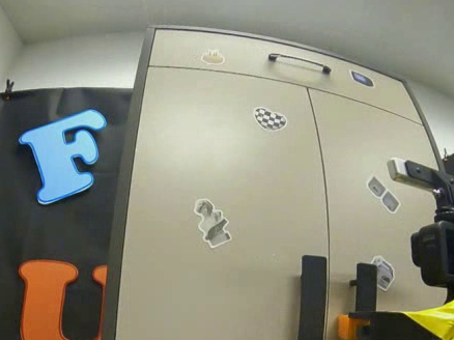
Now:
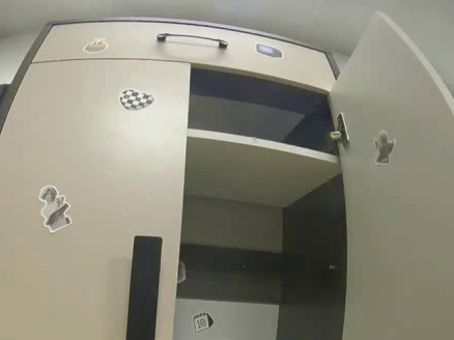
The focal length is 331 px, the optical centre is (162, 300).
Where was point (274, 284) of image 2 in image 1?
hidden
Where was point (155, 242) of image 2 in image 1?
[322, 261]
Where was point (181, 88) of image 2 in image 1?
[306, 112]
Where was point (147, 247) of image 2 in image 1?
[315, 266]
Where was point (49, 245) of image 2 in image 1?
[209, 260]
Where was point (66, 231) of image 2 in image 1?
[227, 247]
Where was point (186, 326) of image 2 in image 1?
hidden
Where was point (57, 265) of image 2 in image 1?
[220, 281]
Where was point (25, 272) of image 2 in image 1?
[186, 287]
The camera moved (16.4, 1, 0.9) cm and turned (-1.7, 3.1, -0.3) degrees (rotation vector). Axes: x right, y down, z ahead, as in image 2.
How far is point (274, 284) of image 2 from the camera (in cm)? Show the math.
In image 1: hidden, so can't triangulate
Estimated depth ≈ 67.9 cm
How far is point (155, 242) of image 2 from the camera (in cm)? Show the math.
In image 1: (322, 261)
Lens distortion: too large to triangulate
Estimated depth ≈ 33.3 cm
